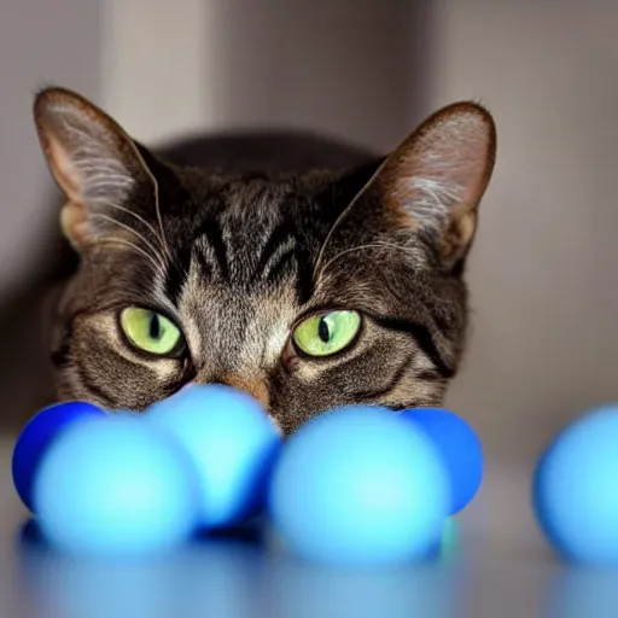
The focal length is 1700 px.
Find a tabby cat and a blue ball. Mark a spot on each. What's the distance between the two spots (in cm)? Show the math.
Tabby cat: pixel (262, 262), depth ≈ 44.1 cm
Blue ball: pixel (360, 489), depth ≈ 36.0 cm
Difference in the image plane ≈ 5.5 cm
Depth difference = 44.1 - 36.0 = 8.1 cm
Distance = √(difference in the image plane² + depth difference²) = √(5.5² + 8.1²) = 9.8 cm
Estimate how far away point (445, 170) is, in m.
0.46
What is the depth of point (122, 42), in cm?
59.7
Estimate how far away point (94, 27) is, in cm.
58.5
